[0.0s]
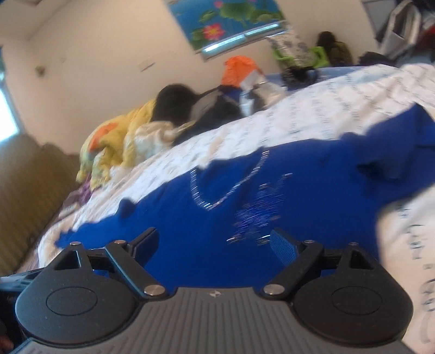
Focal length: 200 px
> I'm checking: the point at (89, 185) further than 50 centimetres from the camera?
Yes.
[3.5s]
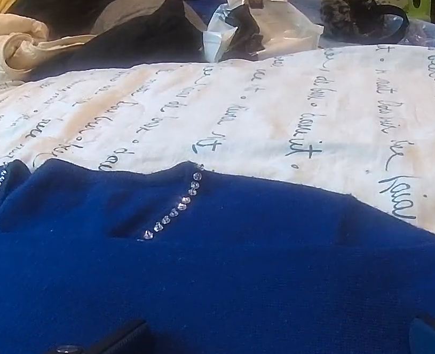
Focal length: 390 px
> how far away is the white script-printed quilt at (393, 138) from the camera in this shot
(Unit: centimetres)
Approx. 27.2 centimetres.
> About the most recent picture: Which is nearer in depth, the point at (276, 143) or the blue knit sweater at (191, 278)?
The blue knit sweater at (191, 278).
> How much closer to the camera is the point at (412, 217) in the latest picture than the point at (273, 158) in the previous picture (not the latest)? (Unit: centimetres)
13.7 centimetres.
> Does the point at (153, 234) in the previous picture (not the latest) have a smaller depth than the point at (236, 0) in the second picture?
Yes.
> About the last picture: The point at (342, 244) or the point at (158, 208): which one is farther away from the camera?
The point at (158, 208).
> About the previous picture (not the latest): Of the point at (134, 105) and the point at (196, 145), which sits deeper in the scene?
The point at (134, 105).
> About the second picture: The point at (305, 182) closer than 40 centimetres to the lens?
Yes.
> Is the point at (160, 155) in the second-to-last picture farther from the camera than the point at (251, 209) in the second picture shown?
Yes.
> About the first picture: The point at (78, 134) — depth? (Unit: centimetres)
Approx. 197.9 centimetres.
